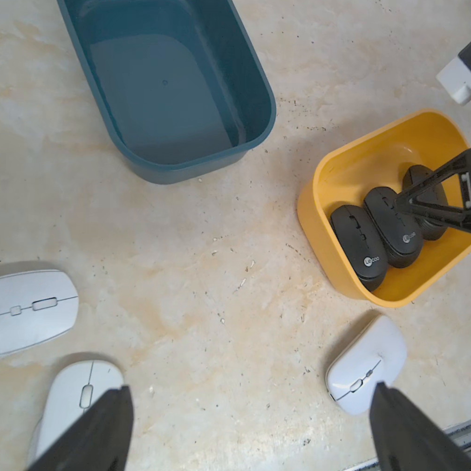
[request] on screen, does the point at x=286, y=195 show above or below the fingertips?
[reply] Above.
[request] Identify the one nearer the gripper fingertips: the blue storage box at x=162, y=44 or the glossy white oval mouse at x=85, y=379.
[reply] The glossy white oval mouse.
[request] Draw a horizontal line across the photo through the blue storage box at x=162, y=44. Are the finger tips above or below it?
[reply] Below.
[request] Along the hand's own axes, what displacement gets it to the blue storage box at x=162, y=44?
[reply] Left 9.0 cm, up 9.2 cm and forward 34.8 cm.
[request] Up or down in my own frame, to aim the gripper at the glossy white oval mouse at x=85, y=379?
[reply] Down.
